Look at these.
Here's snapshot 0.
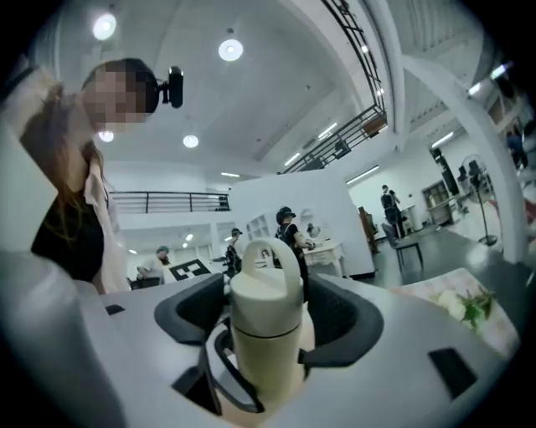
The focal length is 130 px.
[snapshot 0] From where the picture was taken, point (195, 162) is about 5.9 m away.
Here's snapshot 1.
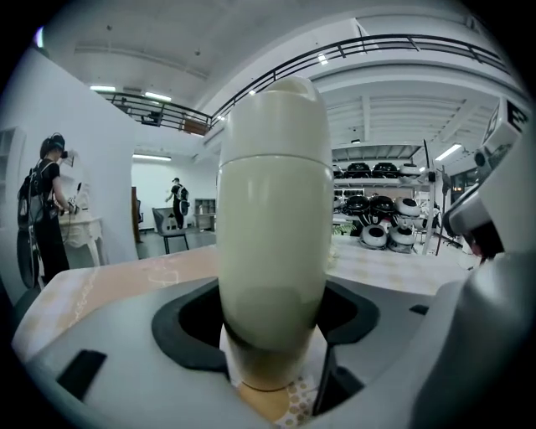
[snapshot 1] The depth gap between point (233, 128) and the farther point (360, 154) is 1.4 m.
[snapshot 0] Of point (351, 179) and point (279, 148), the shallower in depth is point (351, 179).
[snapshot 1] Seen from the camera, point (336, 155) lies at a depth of 1.6 m.
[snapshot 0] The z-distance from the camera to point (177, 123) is 3.7 m.
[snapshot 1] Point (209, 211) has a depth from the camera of 4.8 m.
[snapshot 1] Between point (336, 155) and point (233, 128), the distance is 2.0 m.
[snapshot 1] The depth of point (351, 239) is 1.7 m.
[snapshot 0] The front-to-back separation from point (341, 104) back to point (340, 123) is 1.1 m.
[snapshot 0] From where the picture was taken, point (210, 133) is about 4.7 m away.
